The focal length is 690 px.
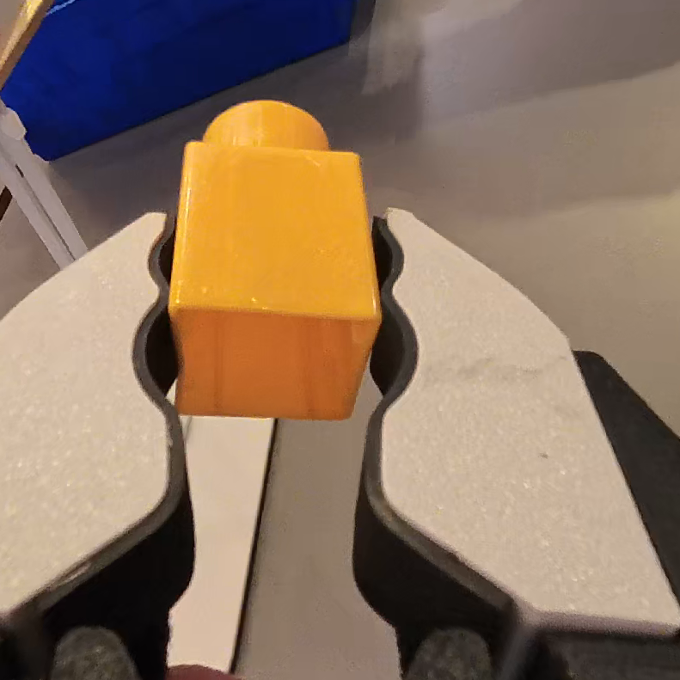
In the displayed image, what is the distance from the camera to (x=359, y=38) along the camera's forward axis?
404mm

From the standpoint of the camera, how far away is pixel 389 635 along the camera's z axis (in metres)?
0.229

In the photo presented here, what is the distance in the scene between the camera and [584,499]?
77 mm

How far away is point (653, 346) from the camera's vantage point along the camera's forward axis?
0.777 feet

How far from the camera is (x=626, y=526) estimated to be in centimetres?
7.4

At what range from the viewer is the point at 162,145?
1.466 ft

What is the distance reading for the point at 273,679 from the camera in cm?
23.9
